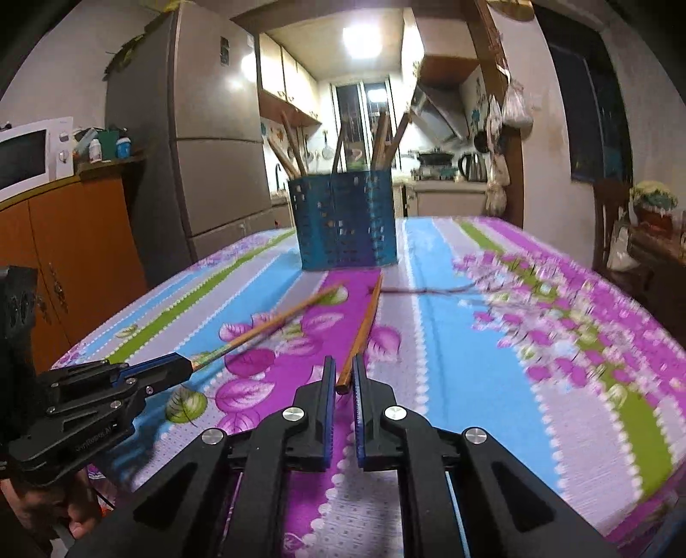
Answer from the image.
compared to the fridge at (206, 150), the holder at (345, 223) is more to the right in this shot.
Pushing the holder at (345, 223) to the fridge at (206, 150) moves it, in depth from the camera, farther
